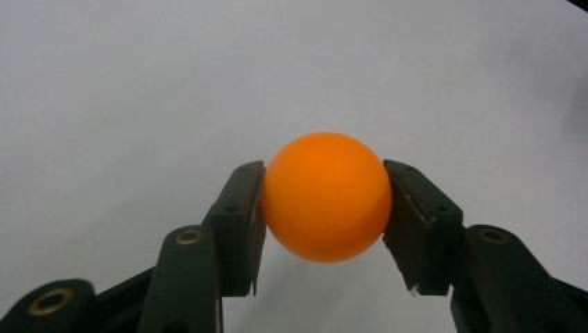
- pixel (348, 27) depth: 269 mm
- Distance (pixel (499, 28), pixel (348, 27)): 179 mm
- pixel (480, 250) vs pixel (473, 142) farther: pixel (473, 142)
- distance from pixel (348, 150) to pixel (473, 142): 202 mm
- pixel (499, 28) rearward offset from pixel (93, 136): 145 mm
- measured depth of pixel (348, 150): 78 mm
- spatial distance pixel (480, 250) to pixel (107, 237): 162 mm
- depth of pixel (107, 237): 151 mm
